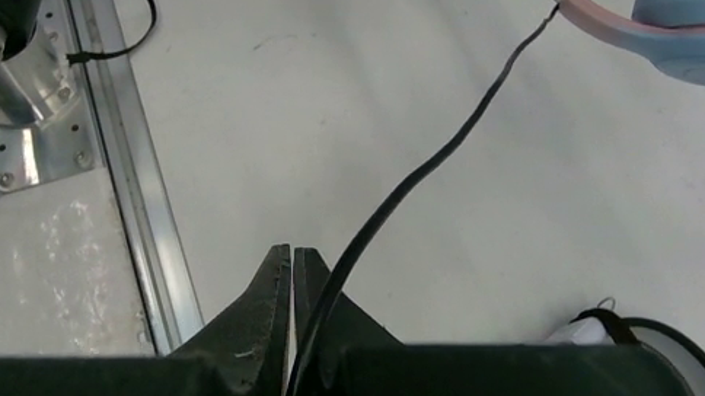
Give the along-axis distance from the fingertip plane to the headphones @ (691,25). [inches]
5.9 in.
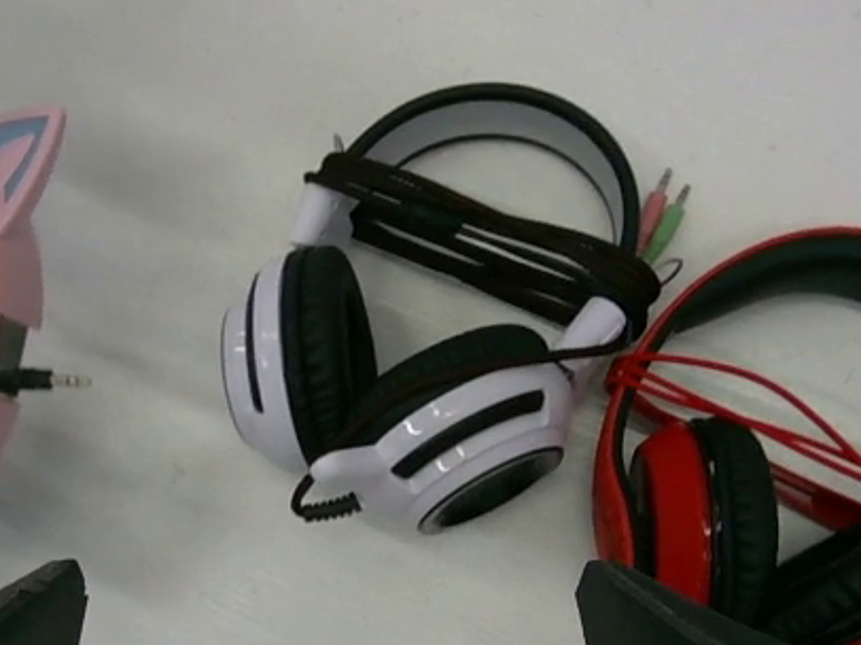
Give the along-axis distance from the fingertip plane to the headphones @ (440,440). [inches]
4.7 in.
